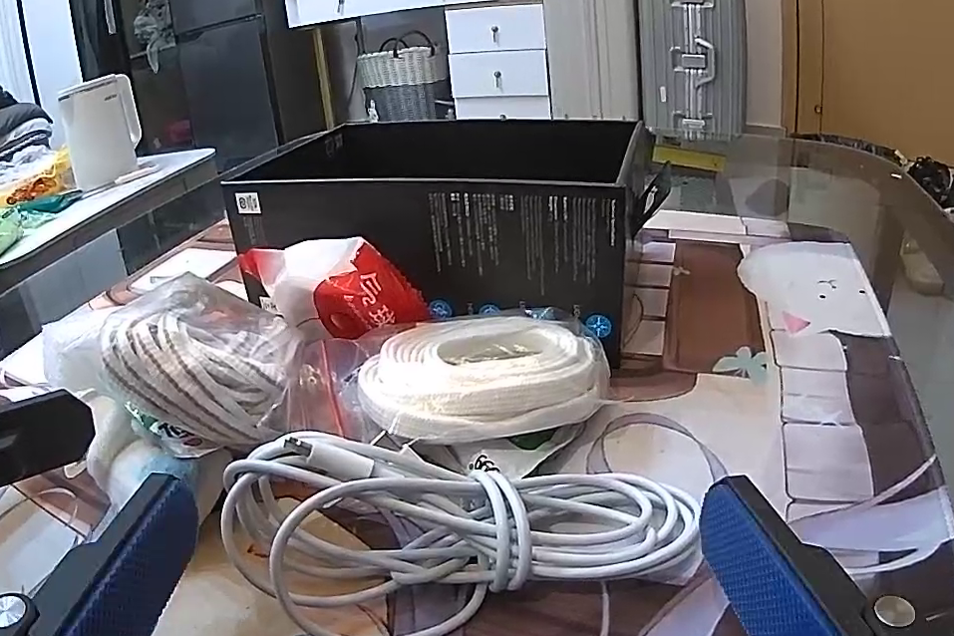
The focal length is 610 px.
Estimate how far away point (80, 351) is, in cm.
18.5
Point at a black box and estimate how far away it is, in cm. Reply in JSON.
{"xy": [452, 220], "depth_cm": 22.8}
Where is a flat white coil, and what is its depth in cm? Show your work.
Pixel: (481, 370)
Edge pixels: (358, 395), (606, 363)
Span in the image = √((606 − 358)² + (395 − 363)²) = 250 px
Real span ≈ 8.1 cm
Depth = focal length × real span / span in the image = 610 × 8.1 / 250 = 19.8 cm
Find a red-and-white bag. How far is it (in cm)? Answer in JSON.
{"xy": [352, 290], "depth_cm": 21.6}
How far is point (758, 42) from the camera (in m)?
1.984
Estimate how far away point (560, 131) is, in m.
0.309
